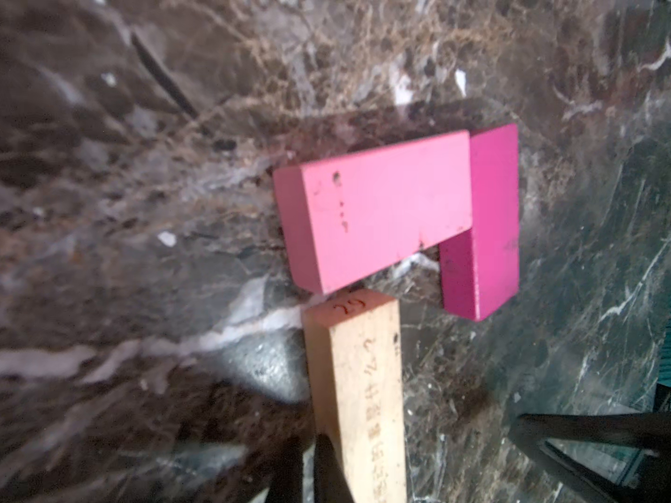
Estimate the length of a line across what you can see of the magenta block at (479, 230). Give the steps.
Real size ≈ 6.0 cm
Endpoints: (479, 133), (479, 320)
Size in the image = 320 − 133 = 187 px
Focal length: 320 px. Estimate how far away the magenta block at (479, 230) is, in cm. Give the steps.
Distance from the camera = focal length × real size ÷ size in the image = 320 × 6.0 ÷ 187 = 10.3 cm
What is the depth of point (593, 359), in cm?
23.7
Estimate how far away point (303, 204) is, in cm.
7.1
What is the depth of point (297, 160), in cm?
8.3
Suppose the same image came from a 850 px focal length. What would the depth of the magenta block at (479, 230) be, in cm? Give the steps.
Distance from the camera = focal length × real size ÷ size in the image = 850 × 6.0 ÷ 187 = 27.3 cm
